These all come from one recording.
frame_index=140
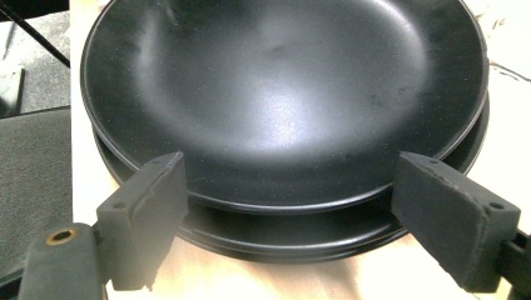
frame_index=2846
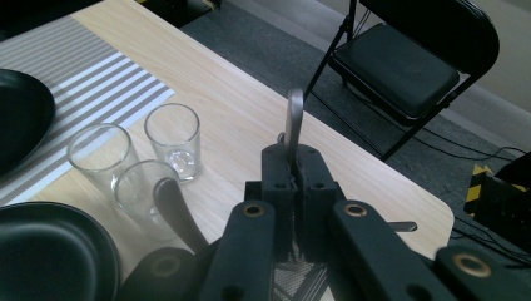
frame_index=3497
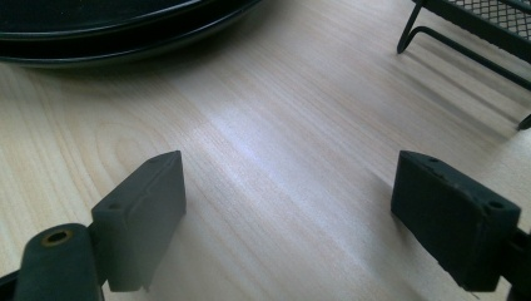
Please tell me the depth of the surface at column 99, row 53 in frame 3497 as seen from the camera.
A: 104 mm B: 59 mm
A

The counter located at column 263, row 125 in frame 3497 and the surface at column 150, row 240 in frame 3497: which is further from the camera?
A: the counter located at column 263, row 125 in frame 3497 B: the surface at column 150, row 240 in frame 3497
A

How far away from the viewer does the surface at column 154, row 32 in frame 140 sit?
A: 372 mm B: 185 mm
B

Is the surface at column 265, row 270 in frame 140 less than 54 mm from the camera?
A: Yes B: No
B

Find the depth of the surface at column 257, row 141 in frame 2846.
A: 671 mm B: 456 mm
B

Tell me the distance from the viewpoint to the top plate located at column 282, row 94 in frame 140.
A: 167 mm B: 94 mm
A

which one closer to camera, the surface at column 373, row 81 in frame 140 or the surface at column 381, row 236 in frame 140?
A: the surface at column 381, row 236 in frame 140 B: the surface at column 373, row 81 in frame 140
A

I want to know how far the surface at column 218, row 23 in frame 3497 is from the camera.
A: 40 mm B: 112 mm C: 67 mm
B

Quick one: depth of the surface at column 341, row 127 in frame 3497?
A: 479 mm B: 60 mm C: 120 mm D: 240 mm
C

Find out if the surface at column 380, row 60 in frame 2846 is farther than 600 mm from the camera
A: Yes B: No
A

